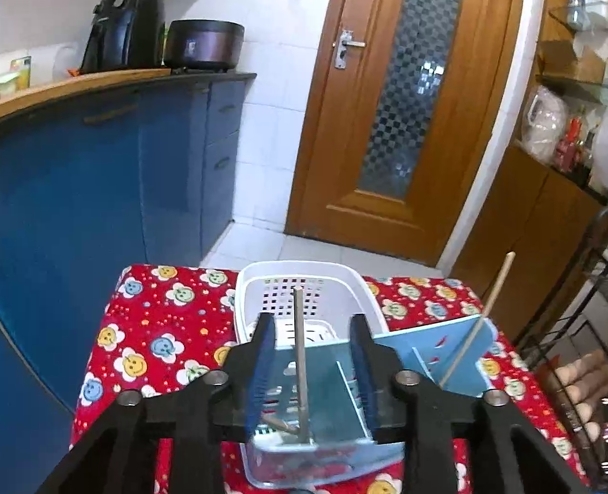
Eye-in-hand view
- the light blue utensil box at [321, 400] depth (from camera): 20 centimetres.
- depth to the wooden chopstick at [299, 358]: 16 centimetres.
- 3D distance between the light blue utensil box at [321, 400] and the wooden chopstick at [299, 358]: 7 centimetres.
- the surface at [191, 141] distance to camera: 86 centimetres.
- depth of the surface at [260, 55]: 111 centimetres.
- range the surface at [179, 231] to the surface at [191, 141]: 31 centimetres.
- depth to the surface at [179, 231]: 95 centimetres.
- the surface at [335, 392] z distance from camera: 18 centimetres.
